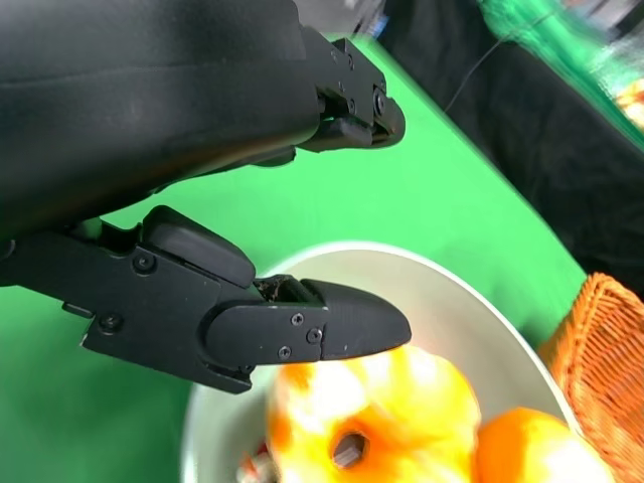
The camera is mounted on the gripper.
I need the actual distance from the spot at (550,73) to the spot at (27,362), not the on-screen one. 818mm
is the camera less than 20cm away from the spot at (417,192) no
